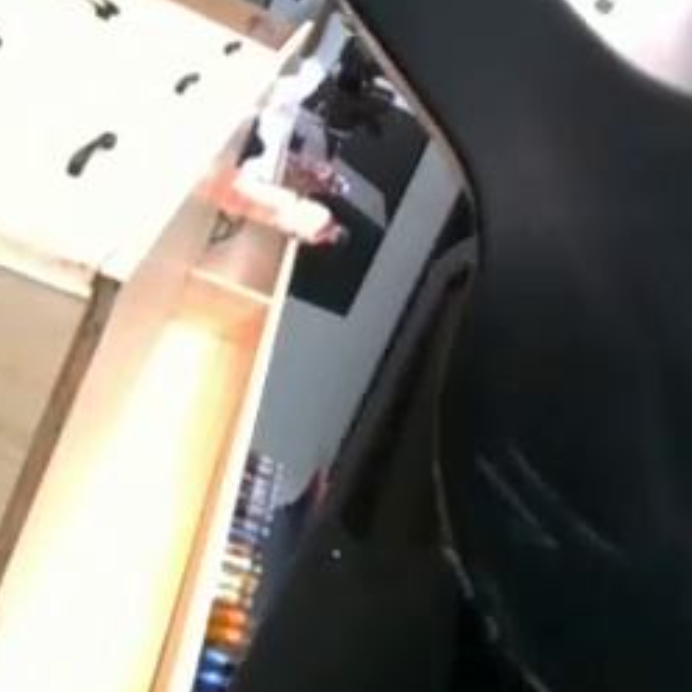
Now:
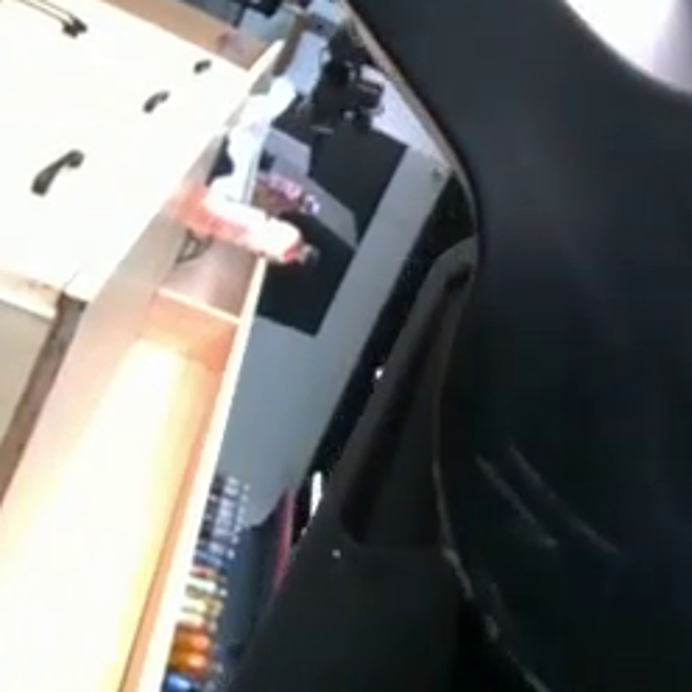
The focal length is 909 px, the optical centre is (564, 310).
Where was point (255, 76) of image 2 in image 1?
[284, 58]
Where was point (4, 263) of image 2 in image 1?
[38, 243]
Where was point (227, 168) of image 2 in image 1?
[258, 149]
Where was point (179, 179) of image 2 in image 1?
[210, 161]
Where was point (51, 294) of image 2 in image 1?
[87, 274]
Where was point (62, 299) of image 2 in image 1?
[98, 279]
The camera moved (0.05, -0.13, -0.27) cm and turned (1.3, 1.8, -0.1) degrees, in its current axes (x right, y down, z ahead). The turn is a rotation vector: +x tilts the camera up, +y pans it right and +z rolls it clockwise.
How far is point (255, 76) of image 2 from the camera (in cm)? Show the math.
In image 1: (284, 58)
Lens distortion: small
Corrected for the turn = (284, 58) rotated by (-1.3, -1.8, 0.1) degrees = (255, 77)
Disparity in y = 77 - 76 = 1 px, too small to triangulate
Depth ≈ 149.5 cm
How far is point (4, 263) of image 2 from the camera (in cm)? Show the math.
In image 1: (38, 243)
Lens distortion: too large to triangulate
Depth ≈ 63.4 cm
